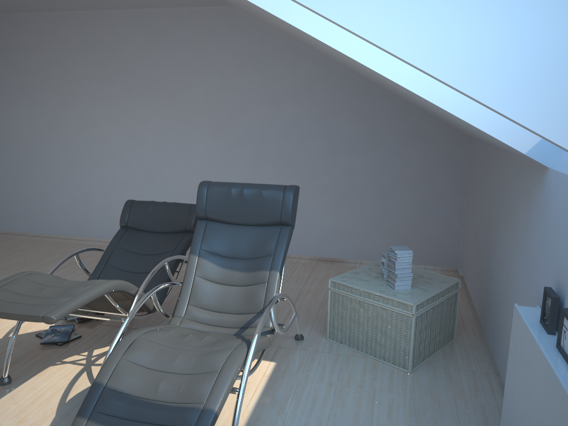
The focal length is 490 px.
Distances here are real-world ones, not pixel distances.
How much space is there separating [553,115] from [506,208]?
7.87 feet

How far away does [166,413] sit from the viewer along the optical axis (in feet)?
7.36

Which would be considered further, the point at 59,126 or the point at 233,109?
the point at 59,126

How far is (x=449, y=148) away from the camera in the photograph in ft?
17.7

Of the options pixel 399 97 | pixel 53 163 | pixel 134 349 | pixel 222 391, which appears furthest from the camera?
pixel 53 163

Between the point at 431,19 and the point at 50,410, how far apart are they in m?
2.95

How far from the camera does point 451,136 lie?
5365 millimetres

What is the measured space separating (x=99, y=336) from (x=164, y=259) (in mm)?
880

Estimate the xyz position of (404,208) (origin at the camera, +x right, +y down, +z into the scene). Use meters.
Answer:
(1.38, -0.05, 5.63)

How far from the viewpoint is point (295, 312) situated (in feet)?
11.9

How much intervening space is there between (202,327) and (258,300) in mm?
405

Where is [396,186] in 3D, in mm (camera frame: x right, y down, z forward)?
(1286, -300, 5605)

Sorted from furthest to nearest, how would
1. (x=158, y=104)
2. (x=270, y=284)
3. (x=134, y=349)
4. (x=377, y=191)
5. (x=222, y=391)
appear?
(x=158, y=104), (x=377, y=191), (x=270, y=284), (x=134, y=349), (x=222, y=391)

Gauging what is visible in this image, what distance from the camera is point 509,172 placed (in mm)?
3459

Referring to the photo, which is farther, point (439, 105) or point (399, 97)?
point (399, 97)

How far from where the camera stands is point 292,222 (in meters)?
3.44

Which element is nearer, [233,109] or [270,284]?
[270,284]

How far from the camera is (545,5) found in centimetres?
123

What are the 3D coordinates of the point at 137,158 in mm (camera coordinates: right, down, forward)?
(-1864, -690, 6275)

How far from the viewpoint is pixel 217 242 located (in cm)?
349

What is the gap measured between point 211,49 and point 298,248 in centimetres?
258

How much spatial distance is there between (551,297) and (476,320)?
2217 mm

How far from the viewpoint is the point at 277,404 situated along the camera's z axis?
3026mm
